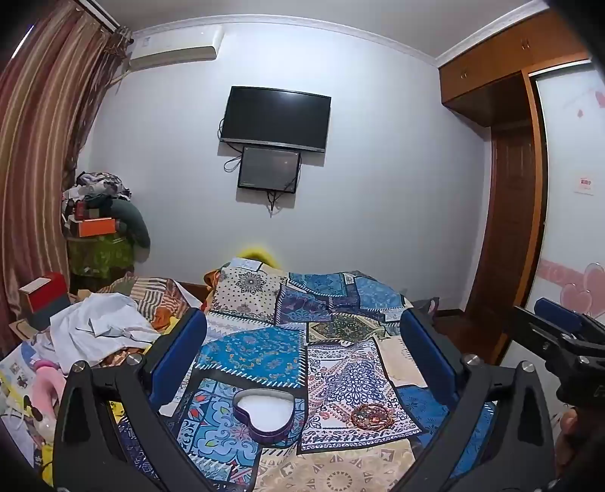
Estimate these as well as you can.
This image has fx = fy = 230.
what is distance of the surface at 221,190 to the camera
It's about 1.56 meters away.
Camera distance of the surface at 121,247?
1.29 meters, roughly.
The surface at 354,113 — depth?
Around 1.55 meters.
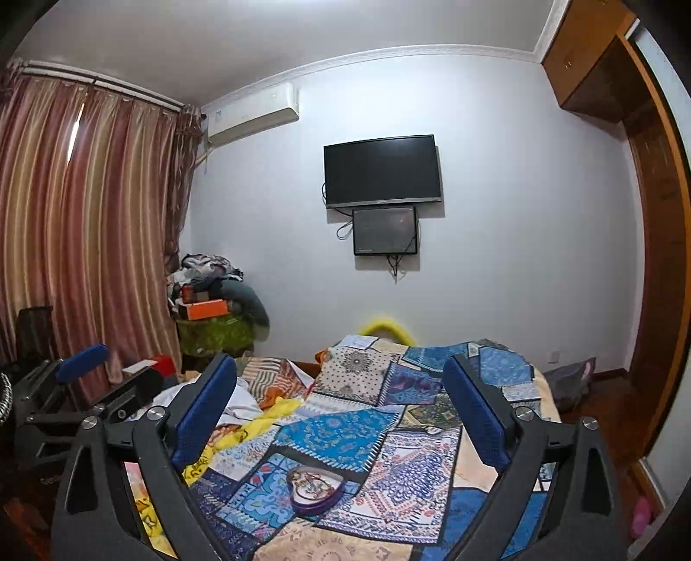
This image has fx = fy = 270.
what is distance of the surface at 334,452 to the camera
It's about 0.47 meters away.
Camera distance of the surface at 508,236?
1.44 meters, roughly.
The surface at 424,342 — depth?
Around 1.68 meters.
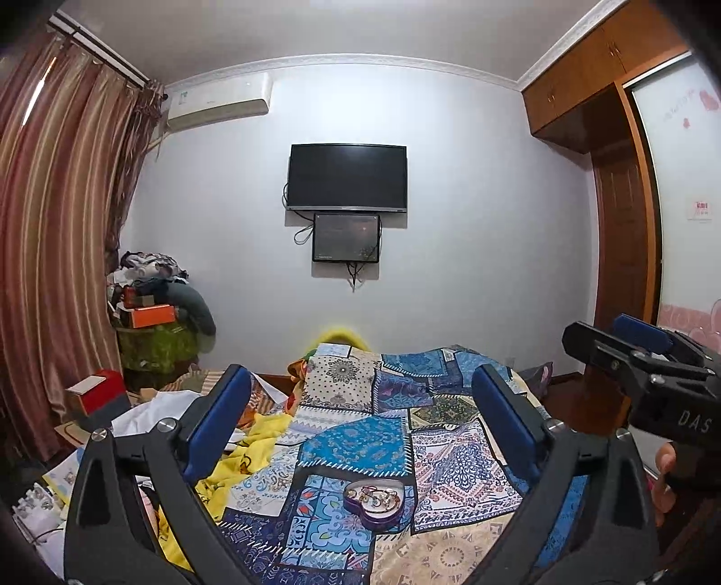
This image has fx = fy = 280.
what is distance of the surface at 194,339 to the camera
It's about 1.64 meters away.
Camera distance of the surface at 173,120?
1.46 meters, roughly.
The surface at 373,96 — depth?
Around 1.61 meters.
